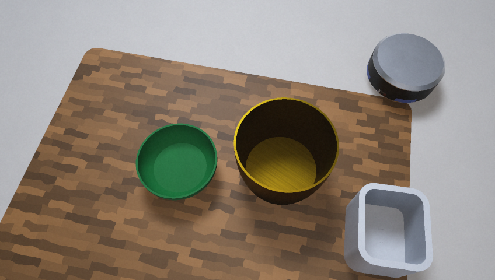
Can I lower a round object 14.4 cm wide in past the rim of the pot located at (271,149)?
no

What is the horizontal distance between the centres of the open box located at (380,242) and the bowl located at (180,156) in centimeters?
22.1

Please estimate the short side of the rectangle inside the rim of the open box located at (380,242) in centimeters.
5.3

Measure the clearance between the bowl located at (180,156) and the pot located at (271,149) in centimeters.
2.2

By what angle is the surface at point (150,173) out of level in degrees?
39

